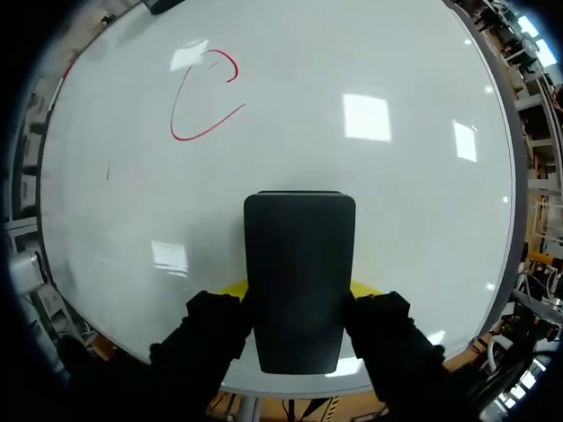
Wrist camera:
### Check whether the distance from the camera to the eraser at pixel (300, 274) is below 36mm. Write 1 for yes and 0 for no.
0

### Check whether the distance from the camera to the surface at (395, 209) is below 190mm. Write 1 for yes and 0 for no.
1

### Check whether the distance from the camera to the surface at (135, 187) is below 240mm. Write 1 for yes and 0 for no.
1

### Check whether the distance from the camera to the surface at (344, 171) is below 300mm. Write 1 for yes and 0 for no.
1

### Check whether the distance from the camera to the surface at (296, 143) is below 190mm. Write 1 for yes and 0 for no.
1

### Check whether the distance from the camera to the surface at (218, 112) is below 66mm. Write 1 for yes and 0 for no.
0

